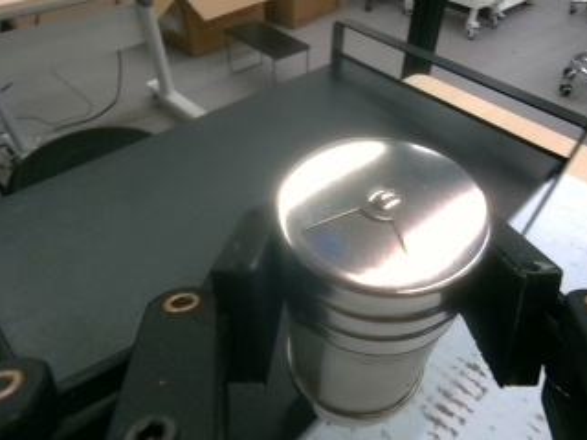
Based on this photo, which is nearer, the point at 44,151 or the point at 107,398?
the point at 107,398

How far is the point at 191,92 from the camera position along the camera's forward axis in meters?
1.99

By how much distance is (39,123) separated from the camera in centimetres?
178.3

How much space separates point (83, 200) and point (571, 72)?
2432 millimetres

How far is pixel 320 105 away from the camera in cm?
29.8

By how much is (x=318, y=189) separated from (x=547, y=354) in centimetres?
5.1

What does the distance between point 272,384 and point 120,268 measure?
0.306 feet

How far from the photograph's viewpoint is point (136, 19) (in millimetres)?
1560

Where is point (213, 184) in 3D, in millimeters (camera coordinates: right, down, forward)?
(-46, -21, 238)

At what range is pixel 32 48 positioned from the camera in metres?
1.39

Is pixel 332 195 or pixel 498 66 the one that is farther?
pixel 498 66

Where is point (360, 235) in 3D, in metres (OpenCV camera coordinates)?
(0.010, 0.002, 0.060)

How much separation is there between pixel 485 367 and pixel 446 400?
0.04 m

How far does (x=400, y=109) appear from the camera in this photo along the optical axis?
29.5cm

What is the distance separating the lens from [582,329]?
57 millimetres

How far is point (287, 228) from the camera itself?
0.203 feet

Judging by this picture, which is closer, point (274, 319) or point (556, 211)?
point (274, 319)
